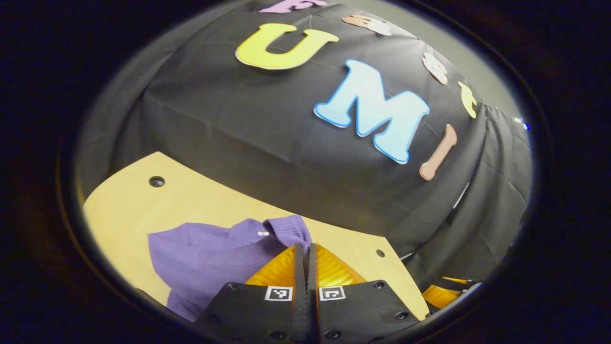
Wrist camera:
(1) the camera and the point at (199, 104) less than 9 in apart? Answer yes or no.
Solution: no
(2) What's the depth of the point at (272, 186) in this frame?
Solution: 539 mm
